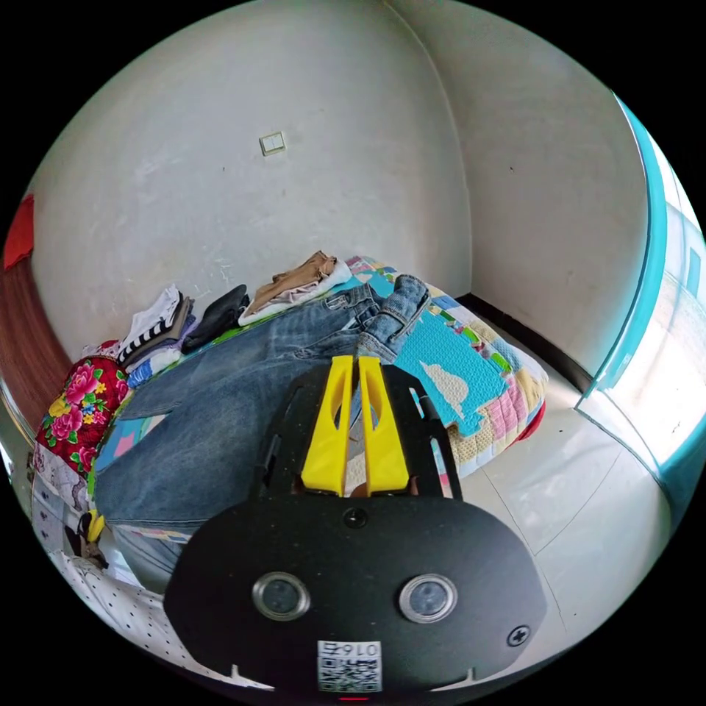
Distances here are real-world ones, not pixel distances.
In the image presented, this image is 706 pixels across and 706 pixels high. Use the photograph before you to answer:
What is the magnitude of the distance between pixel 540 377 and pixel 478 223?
4.514 feet

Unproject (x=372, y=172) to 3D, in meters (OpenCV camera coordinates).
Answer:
(0.089, -0.995, 0.849)

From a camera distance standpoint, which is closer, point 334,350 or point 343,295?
point 334,350

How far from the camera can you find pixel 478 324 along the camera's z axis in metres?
0.408

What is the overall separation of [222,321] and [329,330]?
524mm

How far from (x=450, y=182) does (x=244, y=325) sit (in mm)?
1497

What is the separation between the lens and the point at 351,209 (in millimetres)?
940

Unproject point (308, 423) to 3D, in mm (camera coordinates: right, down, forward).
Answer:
(-18, 26, 77)

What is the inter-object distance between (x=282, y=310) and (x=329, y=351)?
0.440 metres

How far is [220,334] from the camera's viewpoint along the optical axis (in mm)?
745

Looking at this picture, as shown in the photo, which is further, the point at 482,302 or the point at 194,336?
the point at 482,302

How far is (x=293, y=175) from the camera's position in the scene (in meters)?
0.746

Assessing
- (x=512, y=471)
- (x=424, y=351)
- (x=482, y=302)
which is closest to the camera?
(x=424, y=351)

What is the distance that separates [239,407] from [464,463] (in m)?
0.398

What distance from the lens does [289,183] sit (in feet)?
2.503

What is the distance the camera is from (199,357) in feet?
2.137

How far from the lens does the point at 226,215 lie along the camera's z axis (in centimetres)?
74.1

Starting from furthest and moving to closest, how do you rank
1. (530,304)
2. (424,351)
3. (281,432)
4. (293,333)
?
(530,304), (293,333), (424,351), (281,432)

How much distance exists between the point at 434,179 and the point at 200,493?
5.596 feet

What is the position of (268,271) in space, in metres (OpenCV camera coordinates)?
(-0.457, -0.453, 0.976)

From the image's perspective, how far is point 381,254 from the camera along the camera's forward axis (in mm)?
1142

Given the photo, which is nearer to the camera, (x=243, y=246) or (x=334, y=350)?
(x=334, y=350)

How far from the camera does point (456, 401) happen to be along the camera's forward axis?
0.924 feet
